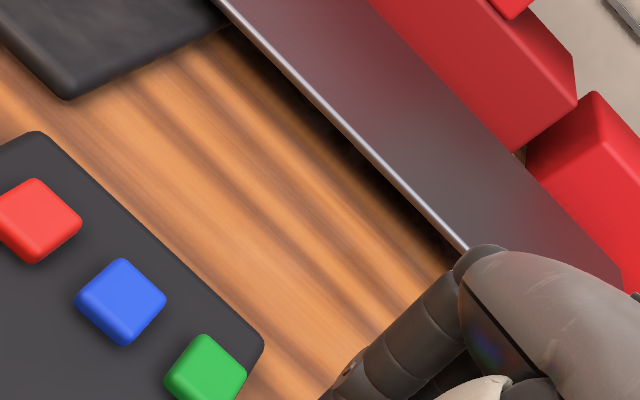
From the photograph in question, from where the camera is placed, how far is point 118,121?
354mm

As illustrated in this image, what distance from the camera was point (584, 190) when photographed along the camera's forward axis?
702 mm

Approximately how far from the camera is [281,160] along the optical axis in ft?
1.45

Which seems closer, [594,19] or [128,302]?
[128,302]

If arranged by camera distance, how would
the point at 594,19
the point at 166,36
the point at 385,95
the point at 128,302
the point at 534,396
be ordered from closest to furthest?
the point at 534,396 → the point at 128,302 → the point at 166,36 → the point at 385,95 → the point at 594,19

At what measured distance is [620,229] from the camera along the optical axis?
0.71 metres

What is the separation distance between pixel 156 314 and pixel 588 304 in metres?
0.21

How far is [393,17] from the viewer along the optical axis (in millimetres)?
710

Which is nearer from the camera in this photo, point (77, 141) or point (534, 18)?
point (77, 141)

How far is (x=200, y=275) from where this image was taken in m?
0.33

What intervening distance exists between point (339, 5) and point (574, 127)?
0.38 m

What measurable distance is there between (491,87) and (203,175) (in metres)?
0.46

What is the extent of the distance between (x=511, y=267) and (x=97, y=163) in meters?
0.28

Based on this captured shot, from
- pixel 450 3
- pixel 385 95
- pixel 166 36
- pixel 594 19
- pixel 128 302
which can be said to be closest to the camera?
pixel 128 302

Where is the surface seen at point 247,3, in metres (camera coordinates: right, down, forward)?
(-0.057, -0.154, 0.454)

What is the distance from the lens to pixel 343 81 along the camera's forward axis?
1.599 ft

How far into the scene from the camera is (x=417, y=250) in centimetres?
49.7

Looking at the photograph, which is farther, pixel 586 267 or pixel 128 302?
pixel 586 267

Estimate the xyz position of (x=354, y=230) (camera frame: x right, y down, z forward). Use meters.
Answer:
(0.027, 0.024, 0.452)

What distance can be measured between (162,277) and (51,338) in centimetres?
6.1

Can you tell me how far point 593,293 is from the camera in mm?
84

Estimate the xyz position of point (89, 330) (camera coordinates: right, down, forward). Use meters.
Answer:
(-0.095, 0.054, 0.239)

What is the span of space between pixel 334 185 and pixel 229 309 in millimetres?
197
